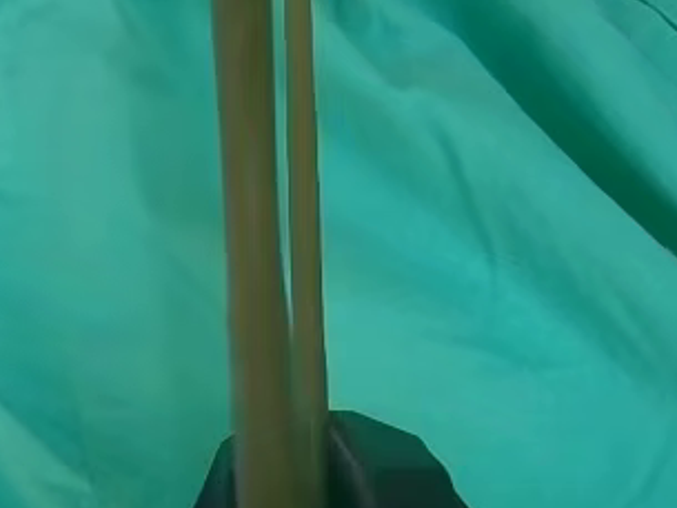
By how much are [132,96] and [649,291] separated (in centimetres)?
11.3

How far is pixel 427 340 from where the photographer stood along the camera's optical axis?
0.578ft

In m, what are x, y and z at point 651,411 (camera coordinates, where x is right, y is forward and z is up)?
(0.058, 0.167, -0.030)

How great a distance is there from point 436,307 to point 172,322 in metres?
0.053

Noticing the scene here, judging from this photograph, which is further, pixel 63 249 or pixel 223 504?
pixel 63 249

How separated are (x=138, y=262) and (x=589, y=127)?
3.75 inches

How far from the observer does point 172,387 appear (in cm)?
16.8

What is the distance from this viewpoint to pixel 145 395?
0.549 ft

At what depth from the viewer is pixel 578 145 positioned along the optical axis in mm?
189

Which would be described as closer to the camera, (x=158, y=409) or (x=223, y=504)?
(x=223, y=504)

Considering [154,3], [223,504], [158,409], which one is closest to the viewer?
[223,504]

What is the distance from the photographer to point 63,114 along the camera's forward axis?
0.632ft

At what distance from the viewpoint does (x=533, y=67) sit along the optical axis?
7.65 inches

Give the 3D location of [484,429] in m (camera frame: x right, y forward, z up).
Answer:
(0.028, 0.168, -0.034)

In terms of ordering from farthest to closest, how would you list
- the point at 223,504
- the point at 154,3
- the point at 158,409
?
1. the point at 154,3
2. the point at 158,409
3. the point at 223,504

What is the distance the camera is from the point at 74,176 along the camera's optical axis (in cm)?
18.6

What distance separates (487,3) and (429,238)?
5.4 cm

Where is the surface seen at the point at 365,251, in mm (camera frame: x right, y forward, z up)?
(5, 185, 0)

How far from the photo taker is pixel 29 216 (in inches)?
7.30

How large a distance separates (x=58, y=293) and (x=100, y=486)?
4.2 cm

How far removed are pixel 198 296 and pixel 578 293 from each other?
0.242 feet

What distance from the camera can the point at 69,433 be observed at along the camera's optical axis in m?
0.165
